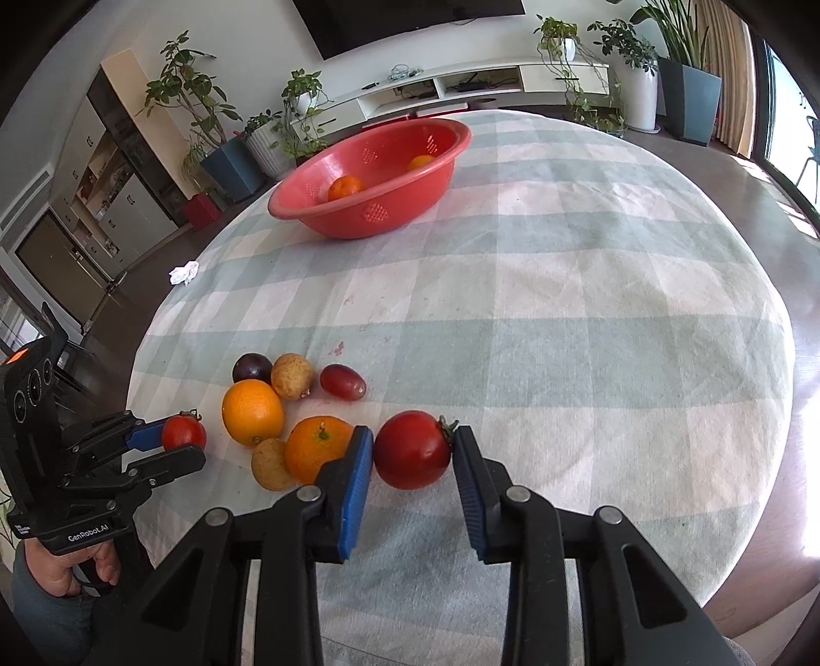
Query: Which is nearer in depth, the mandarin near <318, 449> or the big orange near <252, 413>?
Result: mandarin
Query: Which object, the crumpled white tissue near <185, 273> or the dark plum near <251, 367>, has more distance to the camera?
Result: crumpled white tissue
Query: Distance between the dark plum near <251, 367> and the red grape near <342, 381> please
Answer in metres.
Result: 0.070
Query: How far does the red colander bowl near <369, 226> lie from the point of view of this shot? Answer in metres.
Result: 0.234
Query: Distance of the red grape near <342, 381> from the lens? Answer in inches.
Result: 6.4
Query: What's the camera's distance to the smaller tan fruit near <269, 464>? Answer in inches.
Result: 5.5
